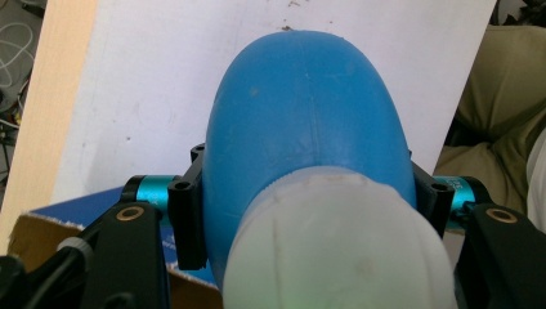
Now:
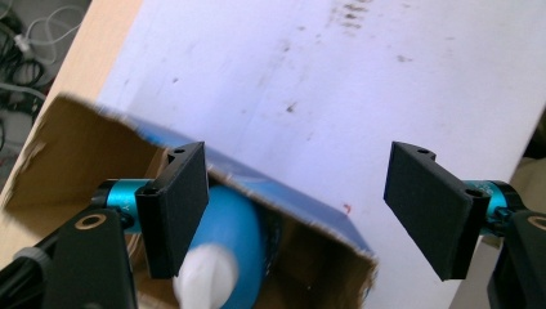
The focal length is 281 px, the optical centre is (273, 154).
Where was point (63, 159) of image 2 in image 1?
[38, 253]
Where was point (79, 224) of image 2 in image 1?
on the gripper
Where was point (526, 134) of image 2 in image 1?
[435, 153]
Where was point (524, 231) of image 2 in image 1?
on the gripper
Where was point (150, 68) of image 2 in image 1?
[103, 130]
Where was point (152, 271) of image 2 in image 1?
on the gripper
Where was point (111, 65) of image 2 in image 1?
[66, 128]
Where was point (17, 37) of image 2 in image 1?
out of view
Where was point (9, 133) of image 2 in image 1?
out of view
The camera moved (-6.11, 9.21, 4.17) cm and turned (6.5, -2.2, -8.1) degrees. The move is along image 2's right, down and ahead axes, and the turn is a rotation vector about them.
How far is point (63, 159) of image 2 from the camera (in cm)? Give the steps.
Same point in image 1: (38, 253)
Lens distortion: small
Without the rotation = (38, 253) rotated by (-6.5, 2.2, 8.1) degrees = (33, 252)
Disparity in y = 252 - 159 = 93 px
Pixels from centre = 252 - 154 = 98 px
Depth = (focal length * move down - pixels from centre * move ahead) / disparity = (281 * 9.21 - 98 * 4.17) / 93 = (2588.01 - 408.66) / 93 = 2179.35 / 93 = 23.4 cm
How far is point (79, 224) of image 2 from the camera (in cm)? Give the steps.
Same point in image 1: it moves with the camera, so can't triangulate
Estimated depth ~ 6.4 cm
